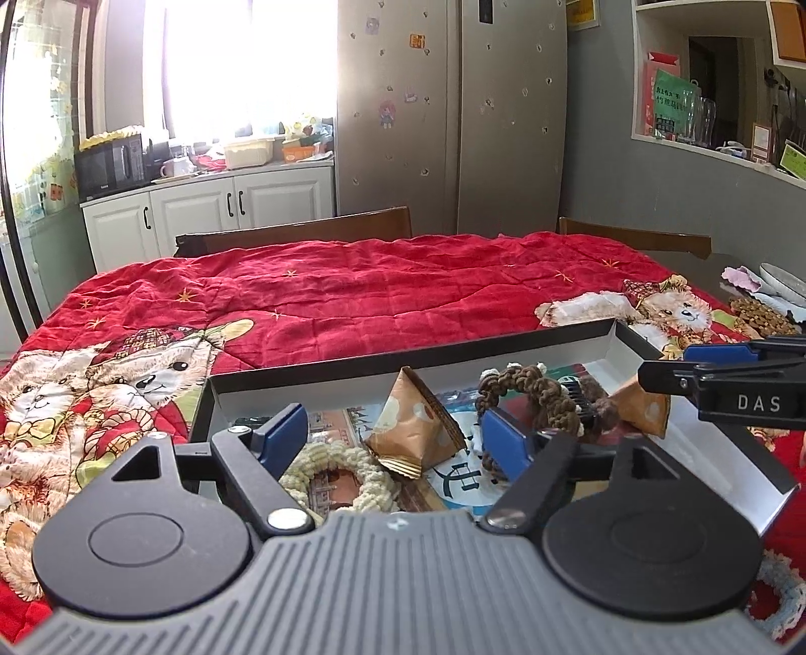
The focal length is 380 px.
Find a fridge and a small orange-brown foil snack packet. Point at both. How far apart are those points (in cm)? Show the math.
Fridge: pixel (452, 103), depth ≈ 118.7 cm
Small orange-brown foil snack packet: pixel (415, 433), depth ≈ 17.8 cm
Difference across the image ≈ 85.8 cm
Depth difference = 118.7 − 17.8 = 100.9 cm
Total distance = √(difference across the image² + depth difference²) = √(85.8² + 100.9²) = 132.4 cm
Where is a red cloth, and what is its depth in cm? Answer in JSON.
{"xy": [317, 301], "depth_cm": 38.9}
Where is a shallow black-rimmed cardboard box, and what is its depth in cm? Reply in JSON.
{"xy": [348, 387], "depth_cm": 23.9}
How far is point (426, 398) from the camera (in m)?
0.20
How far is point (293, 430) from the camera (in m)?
0.13
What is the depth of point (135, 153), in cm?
131.7
